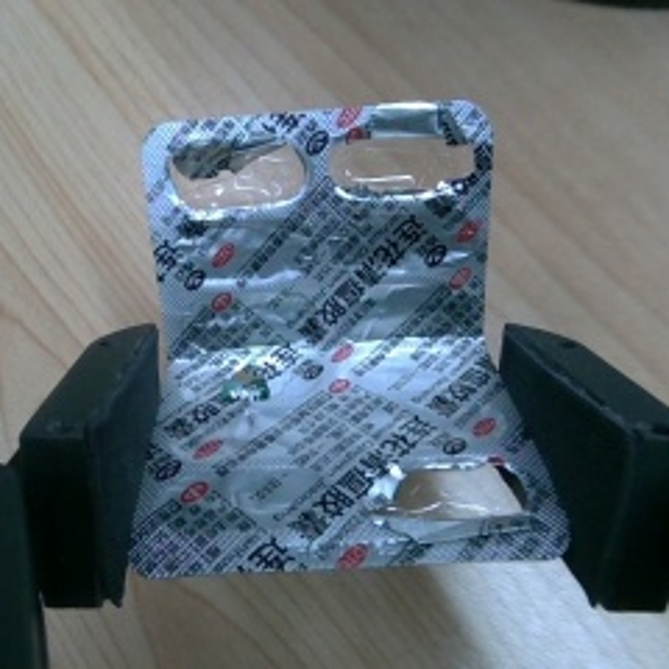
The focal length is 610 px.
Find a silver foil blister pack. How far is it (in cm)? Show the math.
Position in the image: (344, 458)
Endpoints: (329, 110), (350, 567)
Apparent size = √((350 - 329)² + (567 - 110)²) = 457 px
Real size ≈ 6.7 cm
Distance = focal length · real size / apparent size = 610 · 6.7 / 457 = 8.9 cm
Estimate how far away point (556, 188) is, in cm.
16.1
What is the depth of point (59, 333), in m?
0.15
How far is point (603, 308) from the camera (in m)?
0.15
